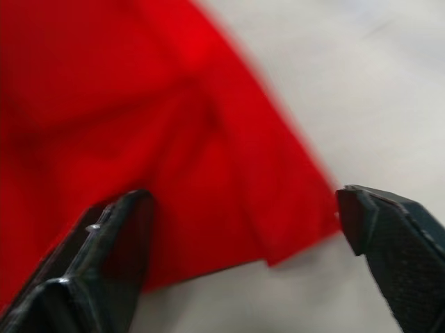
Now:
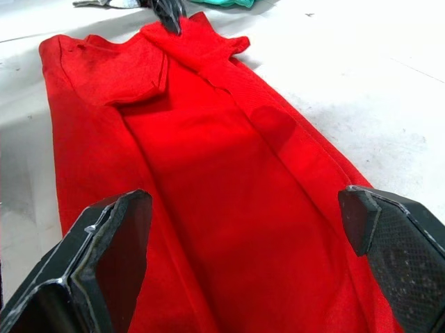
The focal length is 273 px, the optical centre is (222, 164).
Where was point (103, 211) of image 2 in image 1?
on the gripper
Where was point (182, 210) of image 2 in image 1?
out of view
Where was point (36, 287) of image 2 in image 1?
on the gripper
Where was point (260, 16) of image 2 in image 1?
out of view
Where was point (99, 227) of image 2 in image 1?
on the gripper
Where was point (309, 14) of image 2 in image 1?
out of view
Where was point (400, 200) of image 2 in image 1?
on the gripper
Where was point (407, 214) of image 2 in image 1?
on the gripper
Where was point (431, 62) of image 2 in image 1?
out of view
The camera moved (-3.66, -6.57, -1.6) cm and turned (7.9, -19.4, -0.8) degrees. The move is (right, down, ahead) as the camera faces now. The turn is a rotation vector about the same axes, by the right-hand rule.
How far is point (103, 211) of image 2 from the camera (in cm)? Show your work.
Same point in image 1: it moves with the camera, so can't triangulate
Estimated depth ≈ 7.2 cm
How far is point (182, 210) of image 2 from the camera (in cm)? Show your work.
Same point in image 1: out of view, so can't triangulate
Estimated depth ≈ 16.7 cm
